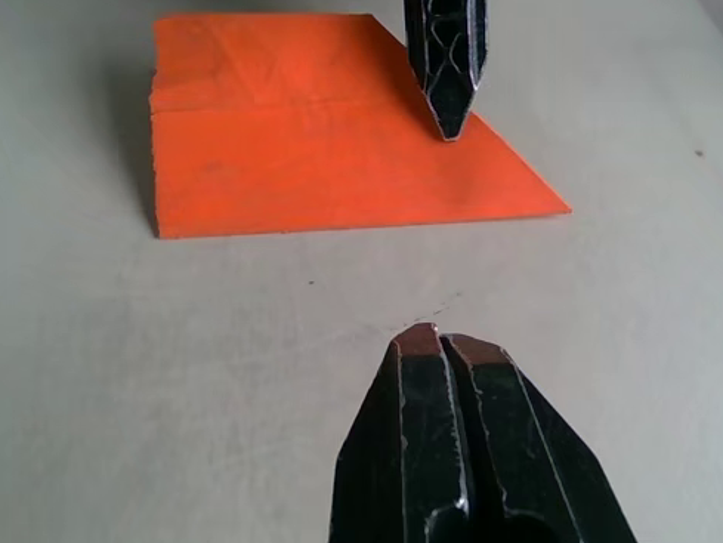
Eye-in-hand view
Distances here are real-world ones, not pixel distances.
(1) Kindly provide the distance between pixel x=703, y=349 and pixel x=178, y=167.
Solution: 19.6 centimeters
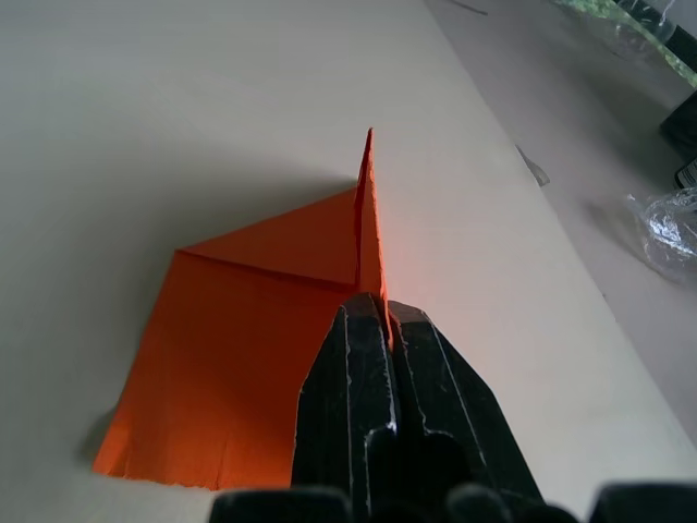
(2) Kindly provide the distance between pixel x=563, y=220 and pixel x=672, y=388.
Solution: 10.3 centimeters
